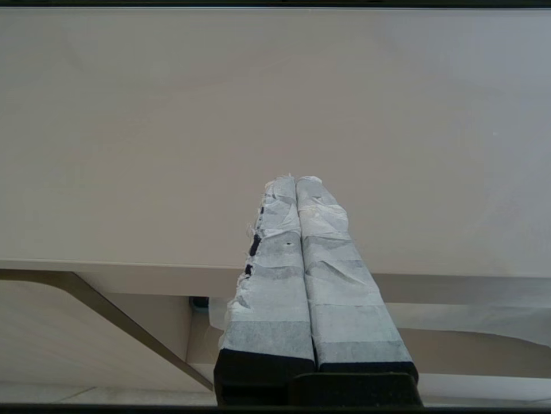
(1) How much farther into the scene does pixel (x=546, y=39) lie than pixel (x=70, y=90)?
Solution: 47 mm.
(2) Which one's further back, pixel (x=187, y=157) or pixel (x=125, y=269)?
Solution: Pixel (x=187, y=157).
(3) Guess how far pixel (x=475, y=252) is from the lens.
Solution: 241 mm.
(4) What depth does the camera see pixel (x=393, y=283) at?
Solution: 239 mm.
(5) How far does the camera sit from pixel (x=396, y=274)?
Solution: 232 mm.
